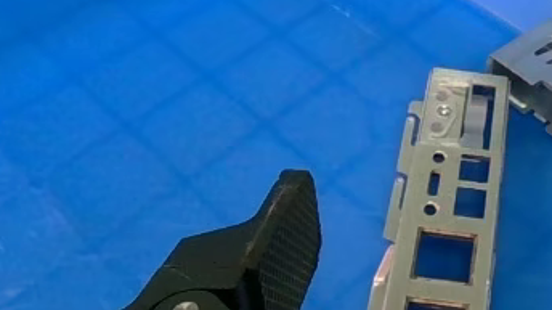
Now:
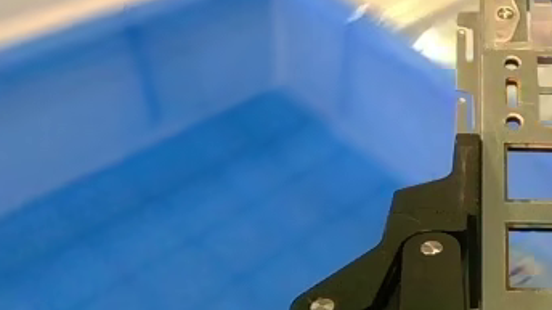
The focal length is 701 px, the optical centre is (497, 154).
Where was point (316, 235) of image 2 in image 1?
[300, 27]
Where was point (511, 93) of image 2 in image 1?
moved
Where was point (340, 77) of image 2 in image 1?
out of view
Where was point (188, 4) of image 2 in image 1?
out of view
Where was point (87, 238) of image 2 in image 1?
[27, 40]
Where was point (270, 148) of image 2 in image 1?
out of view
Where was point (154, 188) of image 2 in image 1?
out of view
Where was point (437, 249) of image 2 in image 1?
on the gripper
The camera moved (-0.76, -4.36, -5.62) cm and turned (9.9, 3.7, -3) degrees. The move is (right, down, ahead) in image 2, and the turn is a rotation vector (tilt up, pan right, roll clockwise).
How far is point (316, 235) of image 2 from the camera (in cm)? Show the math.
Same point in image 1: (300, 27)
Lens distortion: small
Corrected for the turn = (300, 27) rotated by (-9.9, -3.7, 3) degrees = (258, 137)
Shift in y = 137 - 235 = -98 px
Pixels from centre = 137 - 154 = -17 px
Depth = (focal length * move down - pixels from centre * move ahead) / shift = (701 * (-4.36) - (-17) * (-5.62)) / (-98) = (-3056.36 - 95.54) / (-98) = -3151.9 / (-98) = 32.2 cm
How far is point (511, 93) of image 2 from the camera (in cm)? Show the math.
Same point in image 1: it moved, so can't triangulate
Depth by eye: about 18.1 cm
